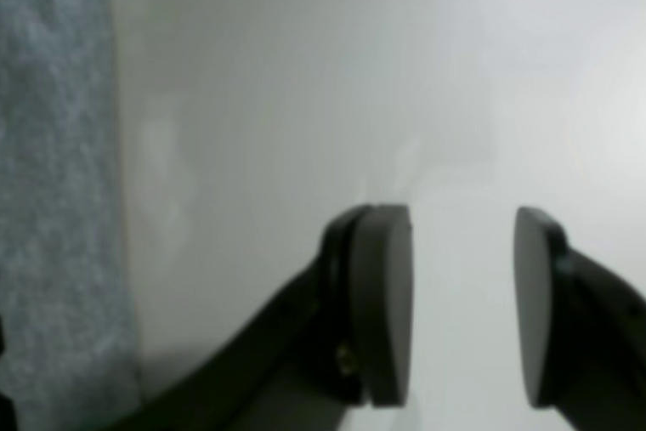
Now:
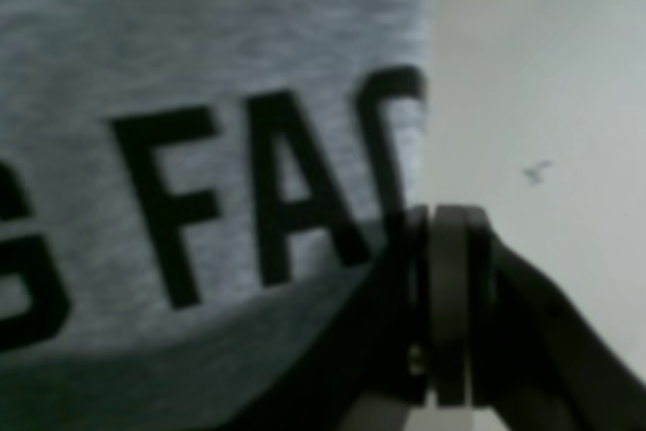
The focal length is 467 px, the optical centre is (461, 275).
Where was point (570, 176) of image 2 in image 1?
out of view
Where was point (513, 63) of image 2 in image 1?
out of view
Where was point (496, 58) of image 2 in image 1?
out of view
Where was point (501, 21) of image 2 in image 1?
out of view
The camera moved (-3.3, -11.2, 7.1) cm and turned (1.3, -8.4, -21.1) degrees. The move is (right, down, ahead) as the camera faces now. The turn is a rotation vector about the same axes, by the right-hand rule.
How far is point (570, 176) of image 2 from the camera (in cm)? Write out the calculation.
In image 1: out of view, so can't triangulate
Depth by eye ≈ 11.8 cm
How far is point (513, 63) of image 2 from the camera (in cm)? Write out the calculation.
In image 1: out of view, so can't triangulate
Depth by eye ≈ 11.7 cm
